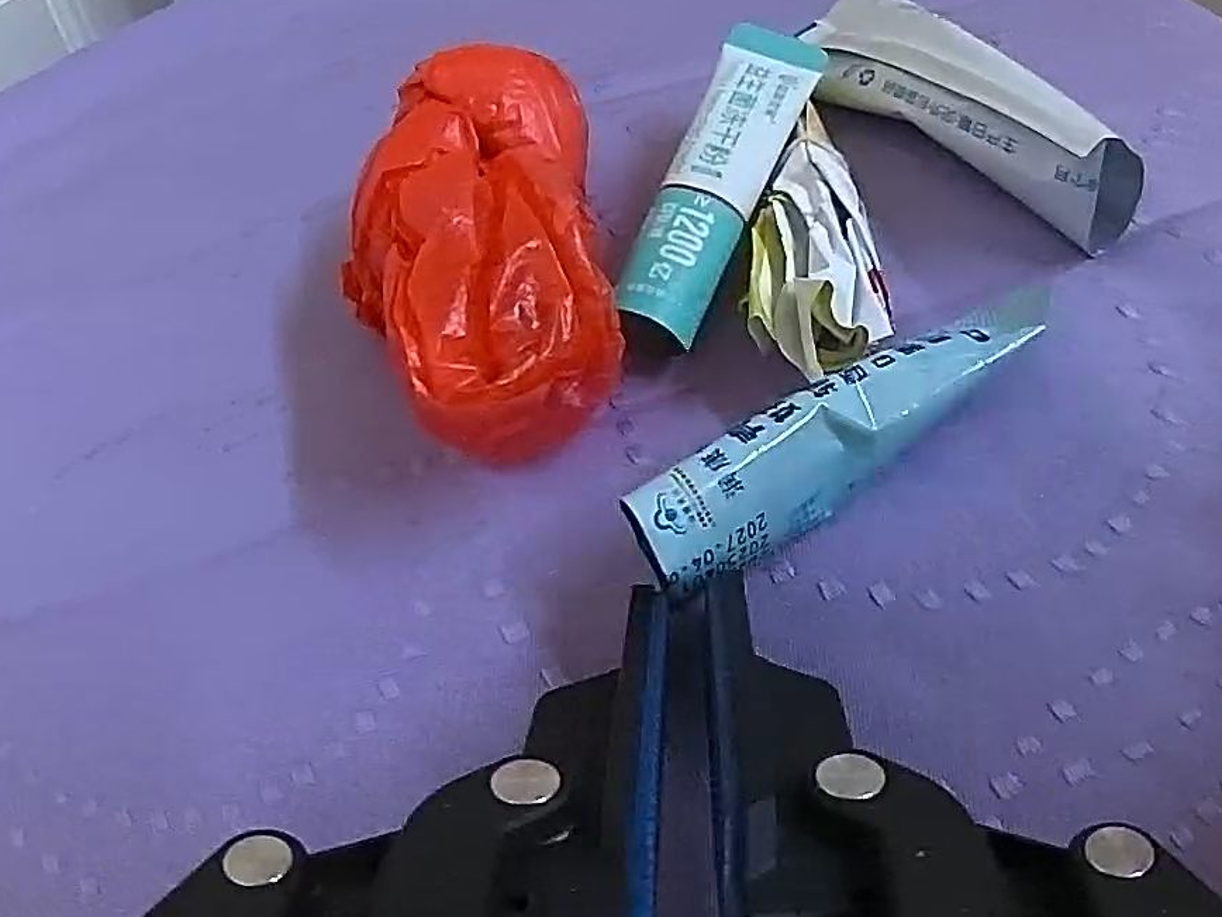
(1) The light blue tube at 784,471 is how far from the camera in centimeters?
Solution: about 12.0 cm
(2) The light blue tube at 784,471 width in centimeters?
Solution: about 1.6 cm
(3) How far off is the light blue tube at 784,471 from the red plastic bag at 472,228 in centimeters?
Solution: about 5.9 cm
